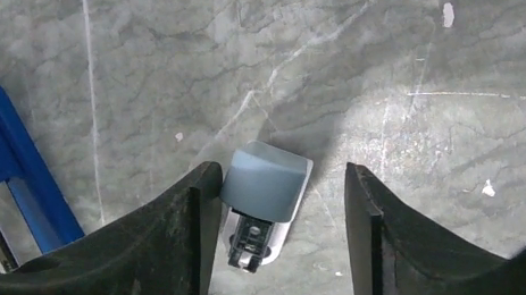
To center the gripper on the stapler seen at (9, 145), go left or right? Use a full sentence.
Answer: Relative to the gripper, the stapler seen at (9, 145) is on the left.
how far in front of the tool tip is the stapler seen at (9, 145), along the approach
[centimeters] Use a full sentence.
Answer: The forward distance from the fingertips along the approach axis to the stapler seen at (9, 145) is 7.2 centimeters.
